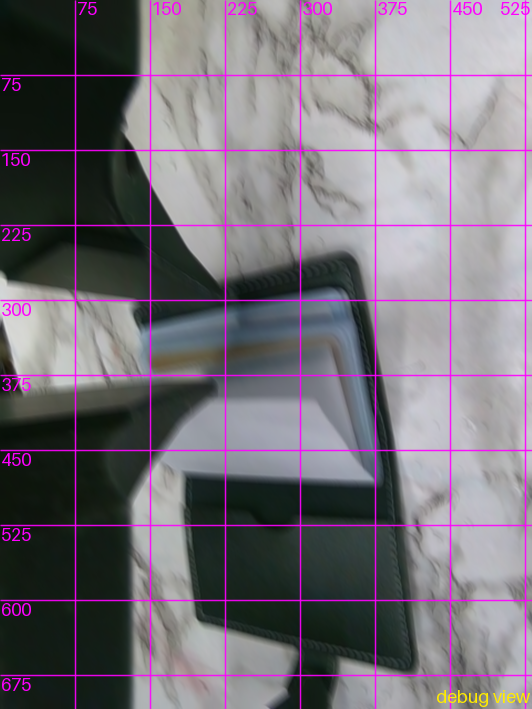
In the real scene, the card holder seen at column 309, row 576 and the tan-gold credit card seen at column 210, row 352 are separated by 10.0cm, point to point.
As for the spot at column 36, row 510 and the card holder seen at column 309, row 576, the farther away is the card holder seen at column 309, row 576.
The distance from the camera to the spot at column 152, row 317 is 19.0cm.
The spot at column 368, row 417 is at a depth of 15.6cm.
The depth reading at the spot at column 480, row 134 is 12.4cm.
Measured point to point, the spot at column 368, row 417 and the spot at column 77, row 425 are 12.6cm apart.
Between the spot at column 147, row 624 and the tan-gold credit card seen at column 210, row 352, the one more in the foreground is the tan-gold credit card seen at column 210, row 352.
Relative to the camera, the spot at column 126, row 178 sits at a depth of 7.0cm.
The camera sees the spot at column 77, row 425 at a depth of 4.6cm.
